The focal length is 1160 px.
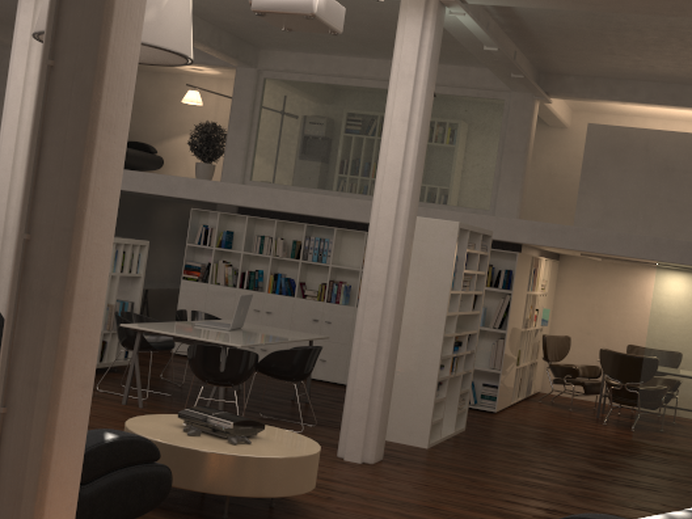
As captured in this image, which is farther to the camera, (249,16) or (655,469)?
(249,16)

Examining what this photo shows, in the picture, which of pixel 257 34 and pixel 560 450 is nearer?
pixel 560 450

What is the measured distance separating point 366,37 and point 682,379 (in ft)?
22.3

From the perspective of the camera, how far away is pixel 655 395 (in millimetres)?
17023

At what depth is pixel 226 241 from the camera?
19.3m

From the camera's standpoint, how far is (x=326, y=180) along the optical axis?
1944 cm

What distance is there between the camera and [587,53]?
633 inches

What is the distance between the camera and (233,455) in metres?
8.79

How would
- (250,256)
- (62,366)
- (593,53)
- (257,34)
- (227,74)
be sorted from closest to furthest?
1. (62,366)
2. (593,53)
3. (257,34)
4. (250,256)
5. (227,74)

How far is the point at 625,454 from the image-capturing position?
615 inches

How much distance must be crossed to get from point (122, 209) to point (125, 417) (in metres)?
12.5

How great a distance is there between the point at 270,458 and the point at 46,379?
3009 millimetres

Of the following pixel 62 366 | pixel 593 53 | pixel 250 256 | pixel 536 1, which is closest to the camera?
pixel 62 366

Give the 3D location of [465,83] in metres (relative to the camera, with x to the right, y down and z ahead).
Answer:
(1.91, -2.81, 18.57)

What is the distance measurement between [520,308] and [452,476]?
672 cm

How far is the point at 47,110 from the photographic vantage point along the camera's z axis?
247 inches

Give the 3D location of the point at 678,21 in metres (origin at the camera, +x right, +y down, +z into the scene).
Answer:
(3.83, -2.74, 13.46)

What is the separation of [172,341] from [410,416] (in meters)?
3.32

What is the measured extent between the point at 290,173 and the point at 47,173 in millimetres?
13444

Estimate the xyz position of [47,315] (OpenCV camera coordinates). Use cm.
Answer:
(-160, 30, 622)

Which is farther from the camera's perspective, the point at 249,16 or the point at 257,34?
the point at 257,34

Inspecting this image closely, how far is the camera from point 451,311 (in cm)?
1432

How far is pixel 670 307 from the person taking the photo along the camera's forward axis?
1700 cm
